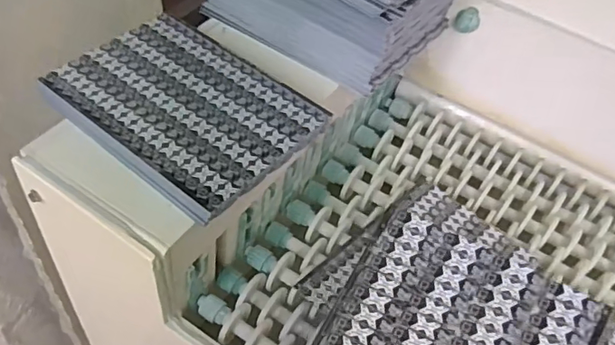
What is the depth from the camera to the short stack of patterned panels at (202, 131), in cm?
44.0
